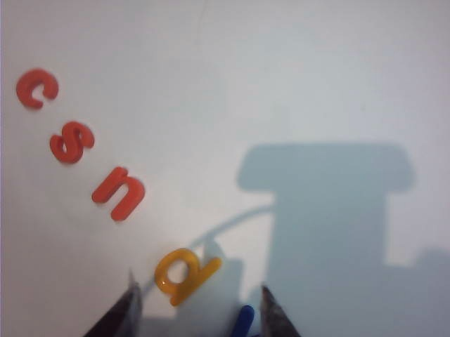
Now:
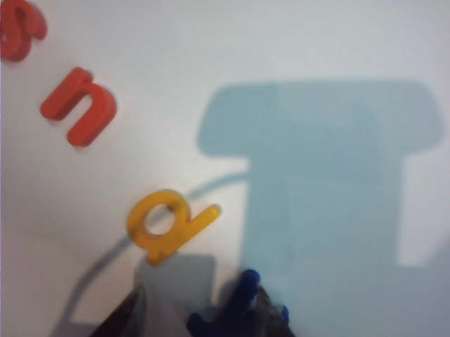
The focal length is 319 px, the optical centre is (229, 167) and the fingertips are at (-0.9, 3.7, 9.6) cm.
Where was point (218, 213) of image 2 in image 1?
[219, 264]
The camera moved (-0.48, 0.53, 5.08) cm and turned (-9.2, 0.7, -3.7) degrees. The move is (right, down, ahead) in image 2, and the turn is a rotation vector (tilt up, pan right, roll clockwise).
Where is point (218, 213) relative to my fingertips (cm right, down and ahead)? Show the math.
Same point in image 1: (219, 264)
Lens distortion: small
With the camera's turn undone = (219, 264) rotated by (9.2, -0.7, 3.7) degrees = (211, 209)
Parallax in x = 211 - 218 = -7 px, too small to triangulate
Estimated depth ≈ 11.5 cm
Right of the camera = (x - centre x) * depth / focal length = (218 - 229) * 11.5 / 319 = -0.4 cm
Down from the camera = (y - centre y) * depth / focal length = (213 - 167) * 11.5 / 319 = 1.7 cm
From the fingertips = (right, down, depth) - fingertips = (-0.4, 1.7, 11.5) - (-0.9, 3.7, 9.6) = (0.5, -2.0, 1.9) cm
Between the fingers? no
